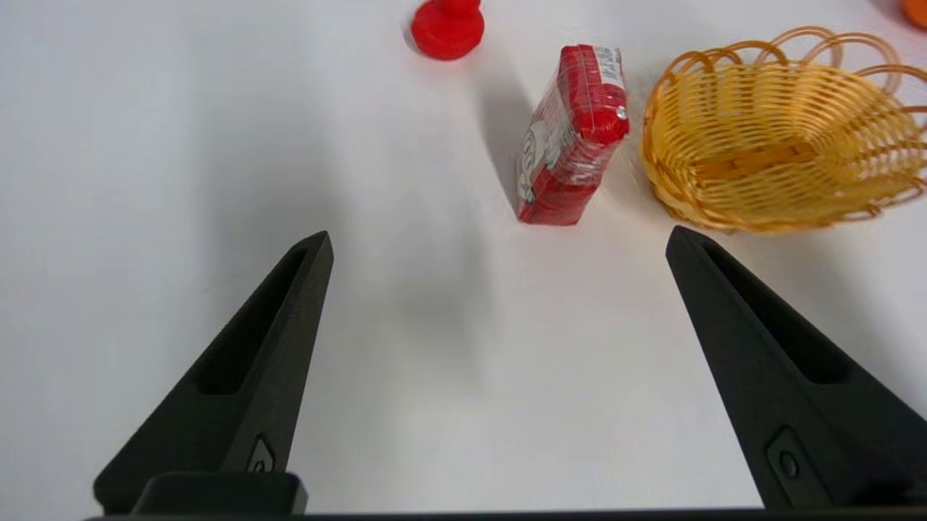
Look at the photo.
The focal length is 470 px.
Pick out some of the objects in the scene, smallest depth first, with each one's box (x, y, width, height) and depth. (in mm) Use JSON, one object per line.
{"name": "red plastic object", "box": [519, 45, 110, 180], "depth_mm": 199}
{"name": "yellow wicker basket", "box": [642, 27, 285, 205], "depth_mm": 291}
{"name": "red plastic object", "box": [411, 0, 74, 60], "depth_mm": 293}

